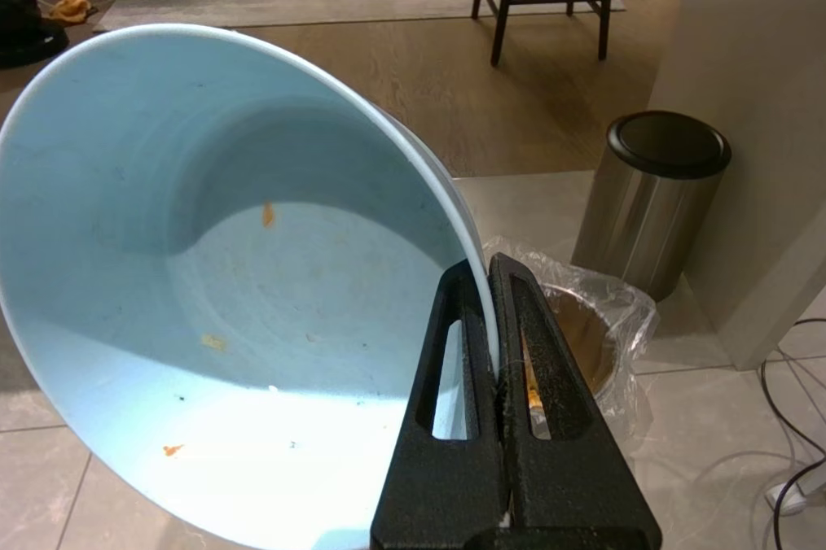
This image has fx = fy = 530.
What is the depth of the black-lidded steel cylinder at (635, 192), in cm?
90.3
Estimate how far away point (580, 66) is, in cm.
182.5
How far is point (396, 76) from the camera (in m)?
1.754
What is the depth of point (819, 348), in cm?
97.4
